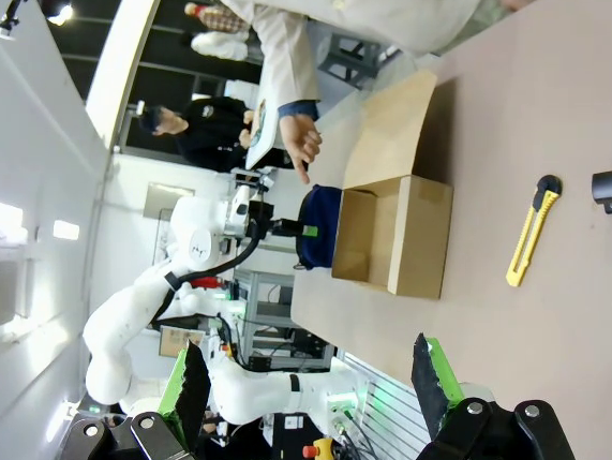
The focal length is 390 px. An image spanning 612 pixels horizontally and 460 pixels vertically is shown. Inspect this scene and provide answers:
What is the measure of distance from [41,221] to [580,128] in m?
3.97

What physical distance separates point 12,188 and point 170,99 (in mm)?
4456

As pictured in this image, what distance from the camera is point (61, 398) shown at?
3908 mm

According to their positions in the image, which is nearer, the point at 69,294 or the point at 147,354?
the point at 69,294

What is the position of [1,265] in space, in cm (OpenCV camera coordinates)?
(-227.4, 25.7, 229.1)

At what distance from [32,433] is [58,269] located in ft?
6.18

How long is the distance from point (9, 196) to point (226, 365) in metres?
2.52

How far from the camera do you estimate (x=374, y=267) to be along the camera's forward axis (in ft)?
2.63

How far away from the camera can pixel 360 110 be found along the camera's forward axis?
3.150ft

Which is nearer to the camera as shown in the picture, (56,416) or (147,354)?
(56,416)

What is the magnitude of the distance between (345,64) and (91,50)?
549.1cm

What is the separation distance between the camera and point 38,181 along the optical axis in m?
2.92

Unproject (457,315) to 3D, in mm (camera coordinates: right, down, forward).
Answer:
(228, 129, 552)

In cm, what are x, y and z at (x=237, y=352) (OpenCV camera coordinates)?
(-44.6, 79.5, 244.3)

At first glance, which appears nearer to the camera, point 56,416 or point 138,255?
point 56,416

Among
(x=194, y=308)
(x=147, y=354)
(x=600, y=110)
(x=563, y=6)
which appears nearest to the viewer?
(x=600, y=110)

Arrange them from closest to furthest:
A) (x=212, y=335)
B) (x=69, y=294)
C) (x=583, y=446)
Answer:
(x=583, y=446), (x=212, y=335), (x=69, y=294)

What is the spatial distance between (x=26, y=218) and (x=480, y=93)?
11.352 ft

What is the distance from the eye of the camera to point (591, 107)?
356 millimetres

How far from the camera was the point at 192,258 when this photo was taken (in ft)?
2.88

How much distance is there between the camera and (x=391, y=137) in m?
0.65

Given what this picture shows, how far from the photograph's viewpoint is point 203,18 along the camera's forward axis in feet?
17.28

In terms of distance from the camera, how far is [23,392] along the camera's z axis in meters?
2.65
